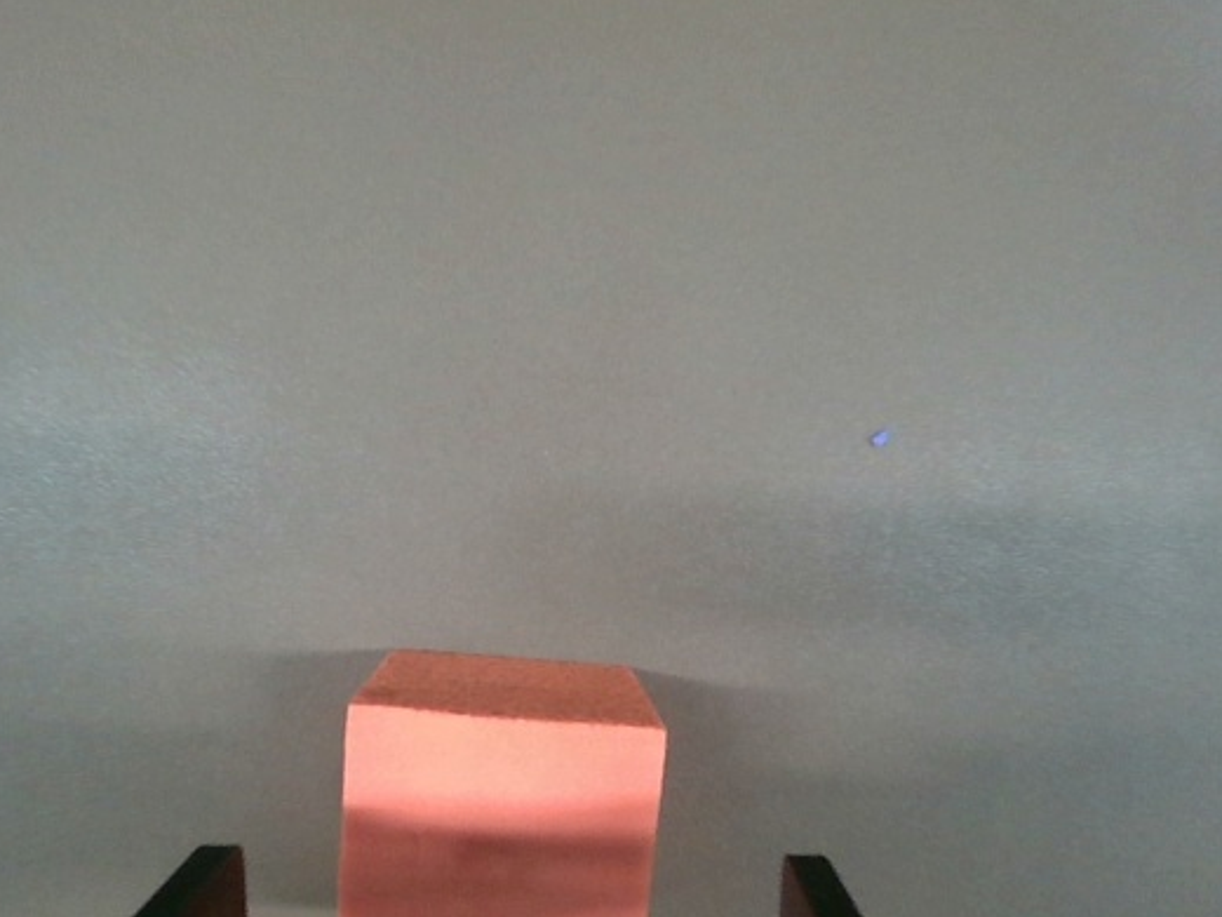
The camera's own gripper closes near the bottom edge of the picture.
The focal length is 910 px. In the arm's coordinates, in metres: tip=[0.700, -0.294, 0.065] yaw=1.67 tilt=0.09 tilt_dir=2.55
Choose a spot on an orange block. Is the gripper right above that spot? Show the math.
Orange block: pixel (504, 779)
Spot straight below the gripper: (514, 882)
Gap right in the image: about -0.001 m
Gap up in the image: about 0.020 m
Image right, in the arm's axes = (cos(yaw), sin(yaw)) = (cos(1.67), sin(1.67)) = (-0.099, 0.995)
Image up, in the arm's axes = (-sin(yaw), cos(yaw)) = (-0.995, -0.099)
Move = gap right * image right + gap up * image up = -0.001 * (-0.099, 0.995) + 0.020 * (-0.995, -0.099) = (-0.020, -0.003) m
Goal = tip + move = (0.700, -0.294) + (-0.020, -0.003) = (0.680, -0.297) m
Distance to move = sqrt((-0.020)^2 + (-0.003)^2) = 0.02022 m
Lined up (within 0.02 m)? 0.02022 >= 0.02, so no
